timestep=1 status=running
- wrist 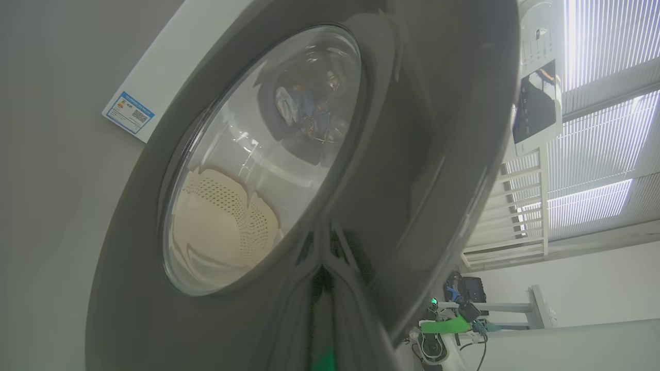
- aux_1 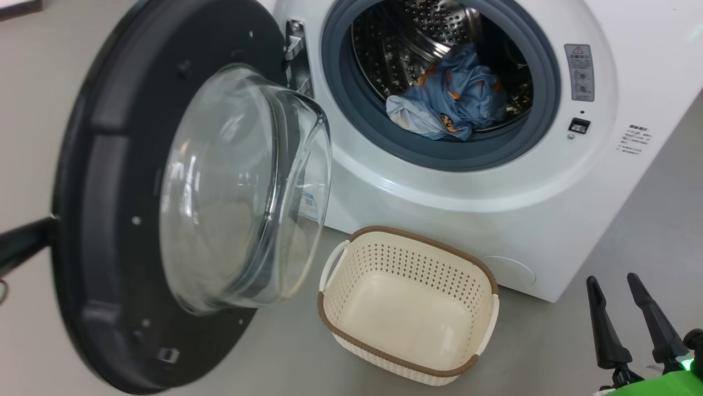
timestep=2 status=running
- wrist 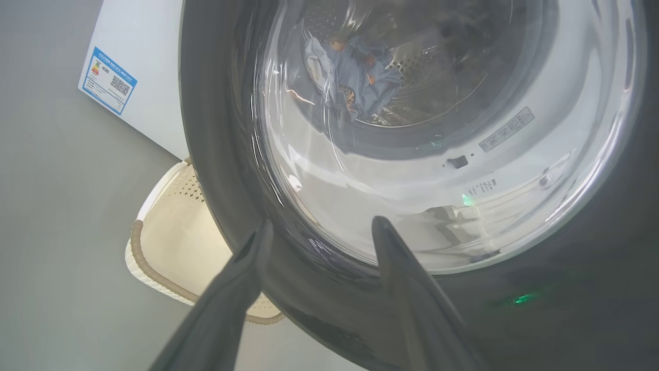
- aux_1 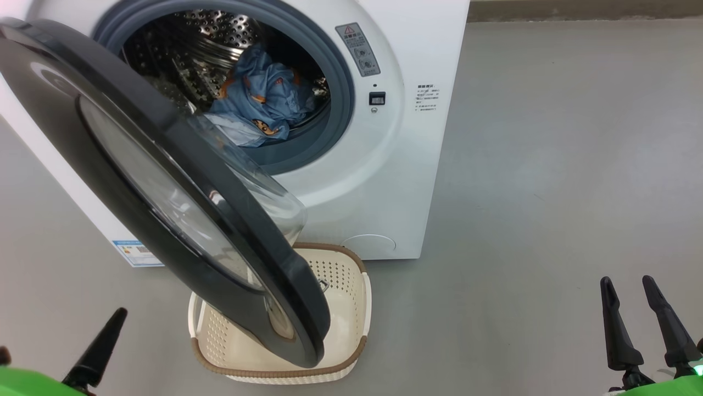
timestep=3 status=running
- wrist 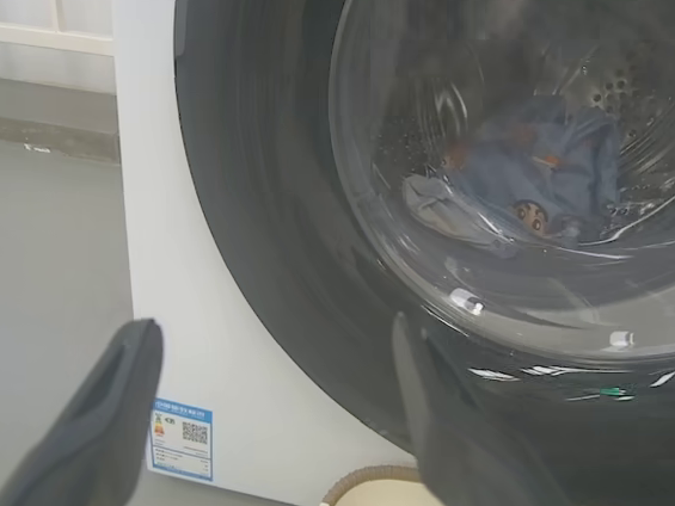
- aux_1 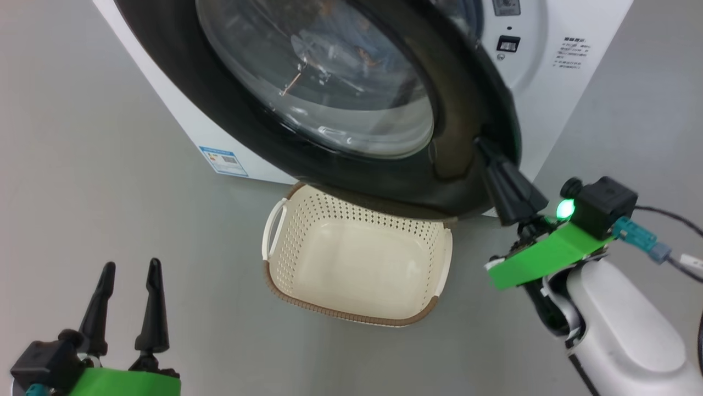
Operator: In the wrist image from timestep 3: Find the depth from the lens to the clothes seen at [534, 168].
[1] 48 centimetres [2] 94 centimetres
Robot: [1] 48 centimetres
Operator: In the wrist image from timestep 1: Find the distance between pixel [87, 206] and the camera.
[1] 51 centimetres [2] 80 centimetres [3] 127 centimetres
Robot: [1] 51 centimetres
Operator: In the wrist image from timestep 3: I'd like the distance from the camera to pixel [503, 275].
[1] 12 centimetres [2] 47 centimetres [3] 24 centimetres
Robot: [2] 47 centimetres
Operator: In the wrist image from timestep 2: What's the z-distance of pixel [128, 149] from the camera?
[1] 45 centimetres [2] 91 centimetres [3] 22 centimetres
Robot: [1] 45 centimetres
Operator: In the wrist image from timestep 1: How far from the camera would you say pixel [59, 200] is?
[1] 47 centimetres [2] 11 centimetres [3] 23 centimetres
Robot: [1] 47 centimetres
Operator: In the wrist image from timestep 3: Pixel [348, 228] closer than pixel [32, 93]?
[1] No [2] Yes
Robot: [2] Yes
